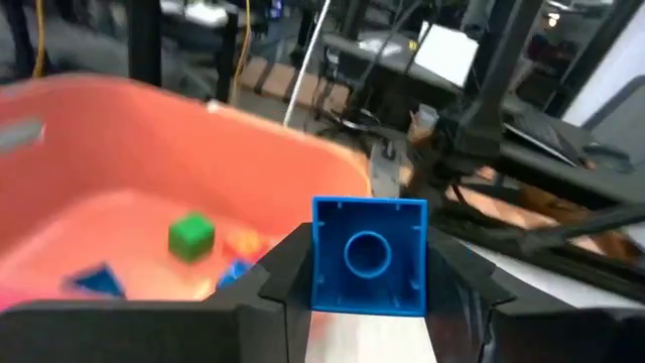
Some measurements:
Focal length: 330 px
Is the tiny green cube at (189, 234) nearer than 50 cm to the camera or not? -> Yes
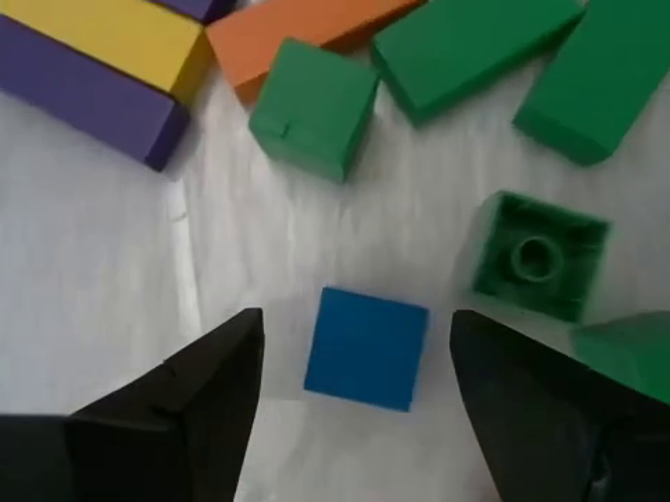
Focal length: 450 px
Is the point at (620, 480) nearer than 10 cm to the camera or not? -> Yes
